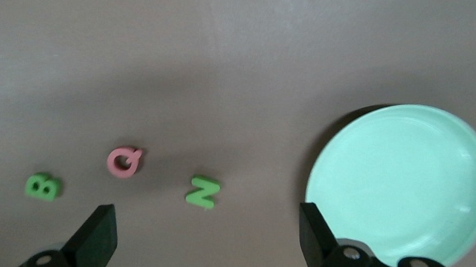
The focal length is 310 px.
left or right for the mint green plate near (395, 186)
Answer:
right
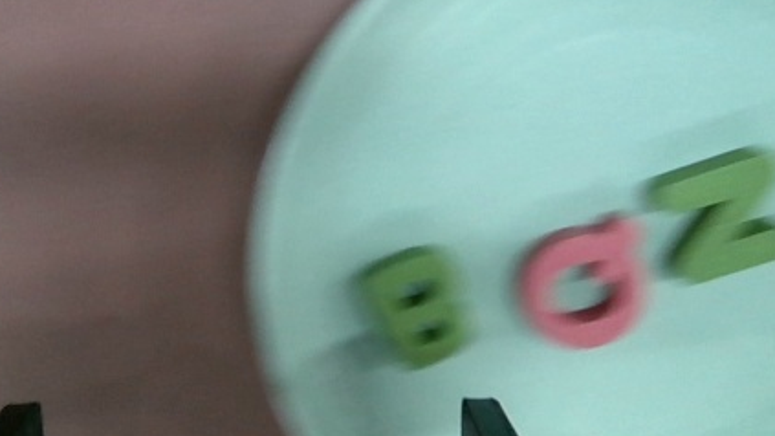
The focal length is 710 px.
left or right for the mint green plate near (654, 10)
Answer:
right
